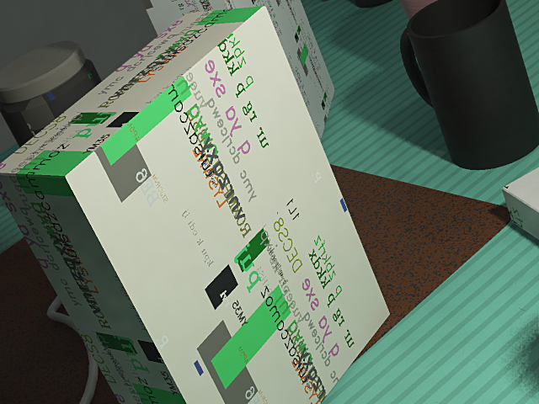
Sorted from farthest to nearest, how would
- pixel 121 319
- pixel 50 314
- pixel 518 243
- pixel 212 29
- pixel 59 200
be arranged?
pixel 50 314
pixel 518 243
pixel 212 29
pixel 121 319
pixel 59 200

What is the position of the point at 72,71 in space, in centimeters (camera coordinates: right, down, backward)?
(-15.7, -10.4, -91.8)

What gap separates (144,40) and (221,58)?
3383 millimetres

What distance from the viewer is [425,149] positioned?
2.787 feet

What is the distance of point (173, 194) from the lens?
552 millimetres

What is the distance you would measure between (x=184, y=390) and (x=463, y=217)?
0.871 feet

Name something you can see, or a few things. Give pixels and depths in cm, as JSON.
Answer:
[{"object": "mug", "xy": [472, 81], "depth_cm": 75.8}]

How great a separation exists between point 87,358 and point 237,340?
0.712 ft

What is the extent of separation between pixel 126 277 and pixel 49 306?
1.125 feet

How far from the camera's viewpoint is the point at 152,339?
54.6 centimetres

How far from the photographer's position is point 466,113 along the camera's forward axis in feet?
2.54

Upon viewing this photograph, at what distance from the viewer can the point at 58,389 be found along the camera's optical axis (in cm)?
75.9

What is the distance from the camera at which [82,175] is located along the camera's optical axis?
51.0 cm

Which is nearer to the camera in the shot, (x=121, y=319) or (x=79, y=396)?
(x=121, y=319)

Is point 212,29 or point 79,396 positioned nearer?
point 212,29

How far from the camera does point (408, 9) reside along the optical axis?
2.836 ft

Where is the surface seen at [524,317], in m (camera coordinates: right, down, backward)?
(0.143, 0.065, -0.646)

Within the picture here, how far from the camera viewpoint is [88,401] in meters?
0.73
